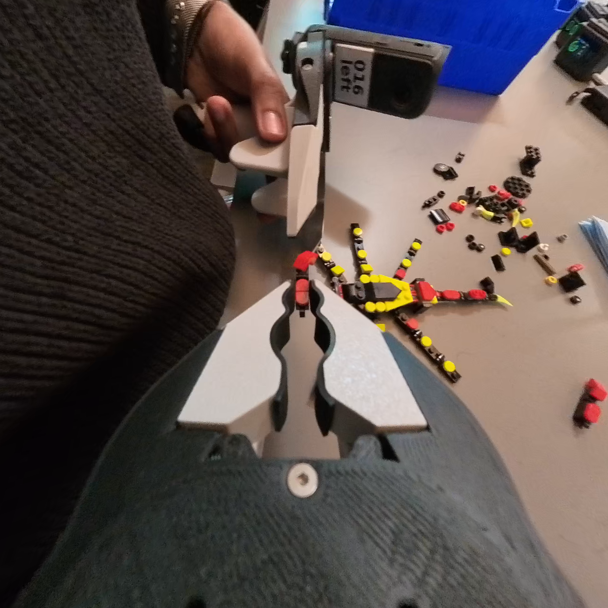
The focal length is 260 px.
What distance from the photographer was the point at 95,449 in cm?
13.2

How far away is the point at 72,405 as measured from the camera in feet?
0.38

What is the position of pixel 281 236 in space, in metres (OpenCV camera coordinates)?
(-0.020, -0.062, 0.233)

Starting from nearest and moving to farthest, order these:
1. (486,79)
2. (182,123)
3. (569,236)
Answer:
(182,123) < (569,236) < (486,79)

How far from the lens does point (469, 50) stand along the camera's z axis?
1.119 ft

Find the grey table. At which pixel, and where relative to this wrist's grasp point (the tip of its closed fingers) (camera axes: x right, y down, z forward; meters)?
(378, 158), offset (0.087, -0.155, 0.144)

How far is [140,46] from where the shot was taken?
0.12 metres

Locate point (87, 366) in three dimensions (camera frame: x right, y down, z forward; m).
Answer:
(-0.087, 0.025, 0.103)

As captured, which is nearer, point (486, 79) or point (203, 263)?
point (203, 263)

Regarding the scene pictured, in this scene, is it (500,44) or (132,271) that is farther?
(500,44)

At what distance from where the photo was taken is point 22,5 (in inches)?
3.05

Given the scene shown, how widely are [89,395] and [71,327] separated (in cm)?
4.7

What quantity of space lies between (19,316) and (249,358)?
7.1cm

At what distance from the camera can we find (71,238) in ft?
0.30

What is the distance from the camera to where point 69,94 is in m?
0.09

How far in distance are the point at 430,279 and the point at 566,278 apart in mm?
136

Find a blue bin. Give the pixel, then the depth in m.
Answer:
(460, 42), 0.334 m

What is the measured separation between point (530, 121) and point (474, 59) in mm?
122

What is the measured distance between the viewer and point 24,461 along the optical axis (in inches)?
4.32
